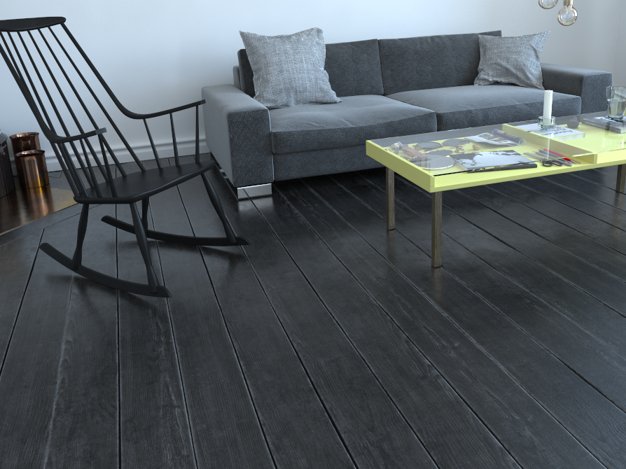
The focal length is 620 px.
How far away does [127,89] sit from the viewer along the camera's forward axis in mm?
3979

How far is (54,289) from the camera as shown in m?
2.38

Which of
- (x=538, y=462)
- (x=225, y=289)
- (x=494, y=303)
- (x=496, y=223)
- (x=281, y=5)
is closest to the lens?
(x=538, y=462)

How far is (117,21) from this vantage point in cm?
381

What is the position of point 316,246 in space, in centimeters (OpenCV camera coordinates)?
(1, 5, 265)

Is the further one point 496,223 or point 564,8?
point 496,223

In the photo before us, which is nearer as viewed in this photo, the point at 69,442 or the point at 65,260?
the point at 69,442

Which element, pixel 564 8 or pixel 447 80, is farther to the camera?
pixel 447 80

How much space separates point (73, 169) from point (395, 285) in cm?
126

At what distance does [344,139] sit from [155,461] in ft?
7.00

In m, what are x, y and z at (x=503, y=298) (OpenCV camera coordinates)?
(0.65, 0.22, 2.16)

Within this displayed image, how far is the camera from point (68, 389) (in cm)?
179

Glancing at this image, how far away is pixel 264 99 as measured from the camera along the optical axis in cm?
358

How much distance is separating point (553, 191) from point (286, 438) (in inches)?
86.3

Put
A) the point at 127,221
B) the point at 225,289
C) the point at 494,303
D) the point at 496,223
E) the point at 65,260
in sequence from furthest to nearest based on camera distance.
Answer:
1. the point at 127,221
2. the point at 496,223
3. the point at 65,260
4. the point at 225,289
5. the point at 494,303

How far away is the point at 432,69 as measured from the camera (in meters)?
4.10

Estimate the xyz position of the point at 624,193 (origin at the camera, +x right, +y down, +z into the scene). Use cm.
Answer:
(155, -21, 310)

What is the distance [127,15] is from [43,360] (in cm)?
263

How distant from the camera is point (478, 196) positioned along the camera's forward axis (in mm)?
3157

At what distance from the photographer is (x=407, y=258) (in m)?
2.50

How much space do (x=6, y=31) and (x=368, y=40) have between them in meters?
2.33

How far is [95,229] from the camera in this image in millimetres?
2973

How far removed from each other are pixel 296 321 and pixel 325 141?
4.65 feet
